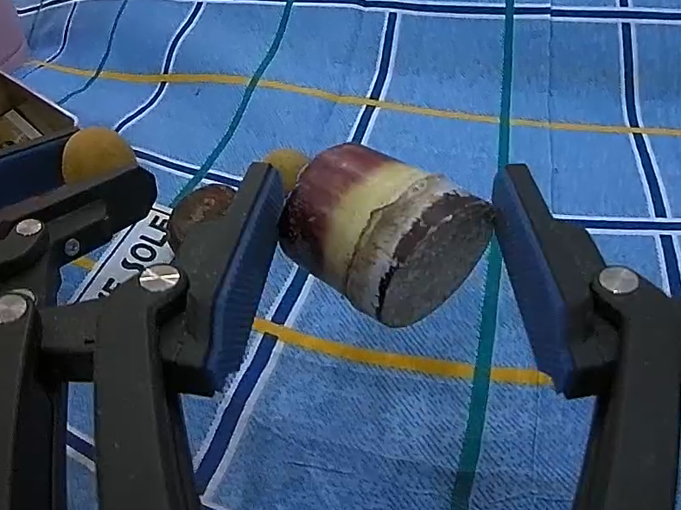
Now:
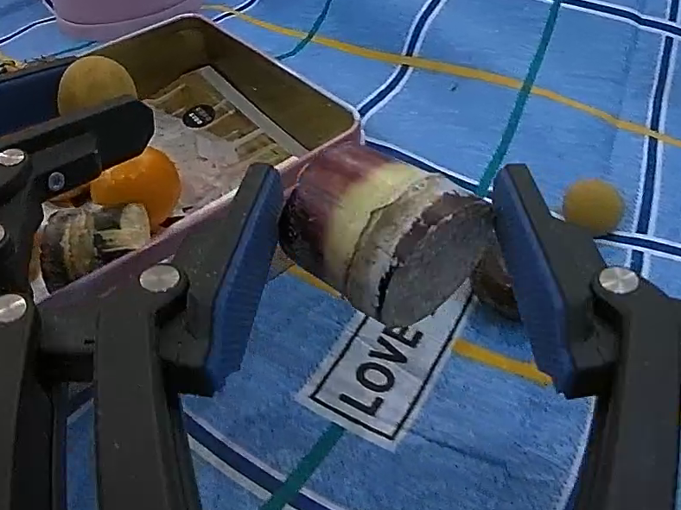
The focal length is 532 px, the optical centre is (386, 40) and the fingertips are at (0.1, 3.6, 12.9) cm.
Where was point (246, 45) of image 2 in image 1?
[23, 86]
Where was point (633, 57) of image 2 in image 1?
[358, 37]
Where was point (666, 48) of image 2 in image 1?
[390, 23]
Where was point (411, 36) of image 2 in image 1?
[167, 56]
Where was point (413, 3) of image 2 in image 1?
[172, 27]
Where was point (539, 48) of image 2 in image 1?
[272, 46]
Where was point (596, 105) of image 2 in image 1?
[318, 86]
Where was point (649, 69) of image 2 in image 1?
[373, 45]
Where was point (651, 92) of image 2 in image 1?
[375, 65]
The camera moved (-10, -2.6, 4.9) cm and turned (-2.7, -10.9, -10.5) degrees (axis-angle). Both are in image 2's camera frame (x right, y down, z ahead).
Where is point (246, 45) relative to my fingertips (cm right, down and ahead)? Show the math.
Same point in image 1: (23, 86)
Lens distortion: too large to triangulate
Estimated depth ≈ 26.2 cm
Right of the camera = (x - centre x) * depth / focal length = (246 - 386) * 26.2 / 532 = -6.9 cm
Down from the camera = (y - centre y) * depth / focal length = (45 - 40) * 26.2 / 532 = 0.2 cm
Offset = (right, down, depth) - fingertips = (-6.9, 0.2, 26.2) - (0.1, 3.6, 12.9) = (-7.0, -3.4, 13.3) cm
Between the fingers? no
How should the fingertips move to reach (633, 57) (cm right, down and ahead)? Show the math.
Same point in image 1: (358, 37)
Lens distortion: too large to triangulate
Estimated depth ≈ 30.1 cm
Right of the camera ≈ 15.1 cm
Down from the camera ≈ 1.0 cm
Offset = (right, down, depth) - fingertips = (15.1, 1.0, 30.1) - (0.1, 3.6, 12.9) = (15.0, -2.6, 17.2) cm
Between the fingers? no
